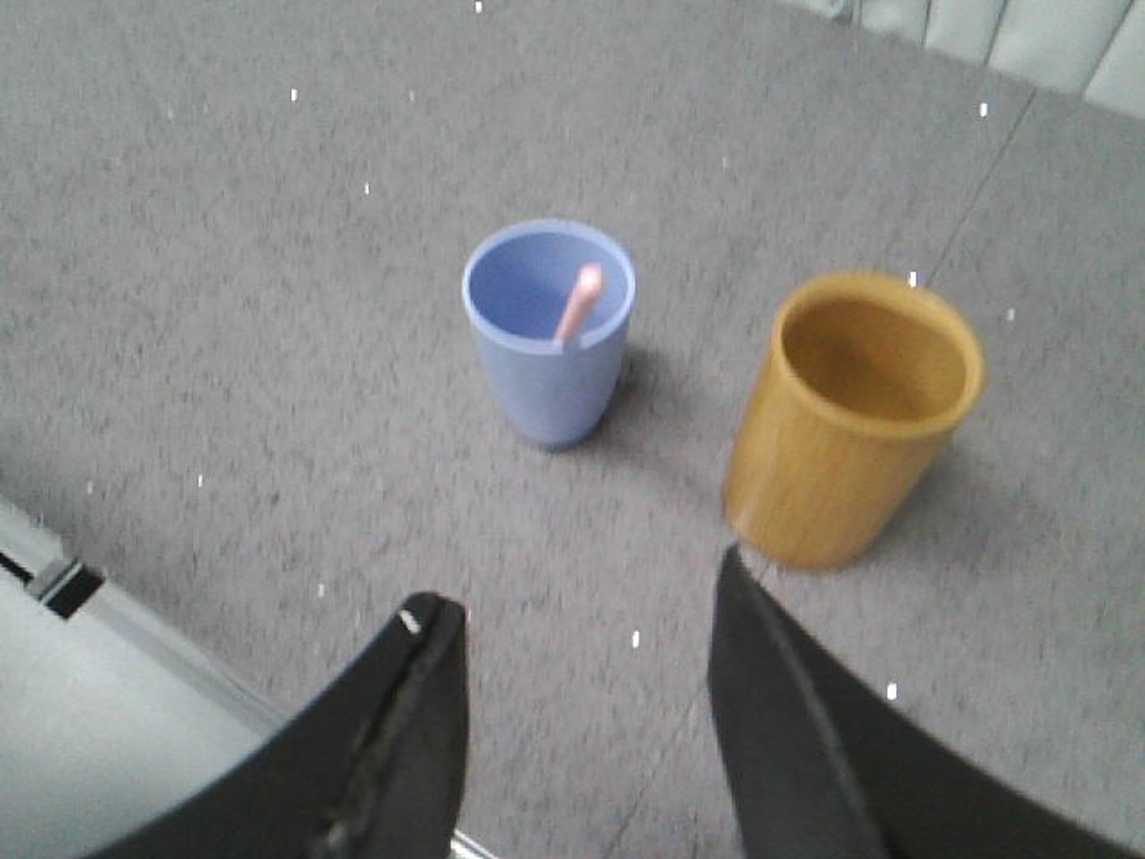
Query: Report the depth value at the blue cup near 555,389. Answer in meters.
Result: approx. 0.405 meters
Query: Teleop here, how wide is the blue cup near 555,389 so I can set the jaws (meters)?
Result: approx. 0.067 meters
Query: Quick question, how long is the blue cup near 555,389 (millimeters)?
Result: approx. 118 millimeters
